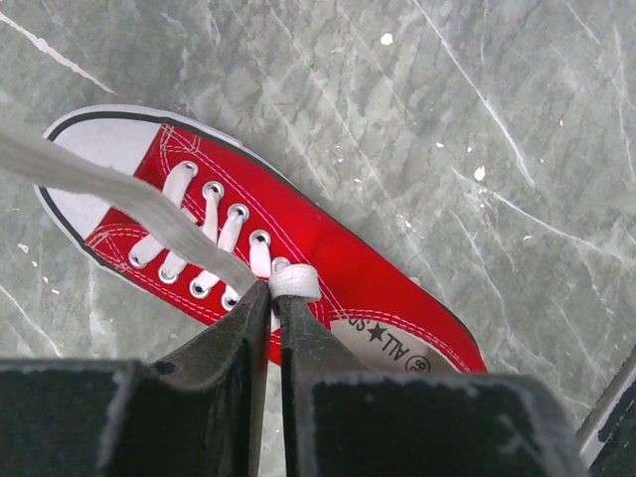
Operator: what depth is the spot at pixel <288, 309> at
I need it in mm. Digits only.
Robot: 116
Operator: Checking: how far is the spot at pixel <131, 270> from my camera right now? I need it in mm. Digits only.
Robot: 195
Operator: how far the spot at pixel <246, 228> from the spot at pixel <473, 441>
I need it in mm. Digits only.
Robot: 173
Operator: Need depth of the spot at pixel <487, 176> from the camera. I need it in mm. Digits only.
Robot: 255
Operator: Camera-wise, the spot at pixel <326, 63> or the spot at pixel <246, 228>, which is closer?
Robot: spot at pixel <246, 228>
